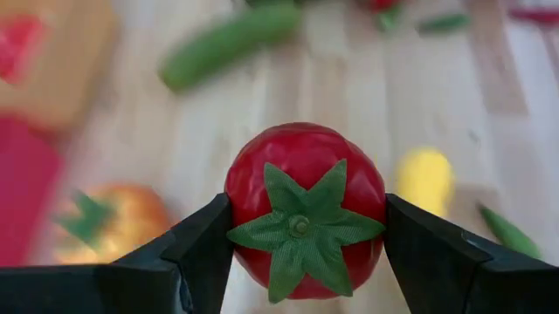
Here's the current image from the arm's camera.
| depth to the red tomato at pixel 304,205 (centimetres) | 9 |
| the point at 138,235 depth value (centimetres) | 20 |
| the point at 406,105 to the point at 300,33 straight line (centimetres) | 15 |
| the point at 172,27 vs the point at 406,105 farther | point at 172,27 |
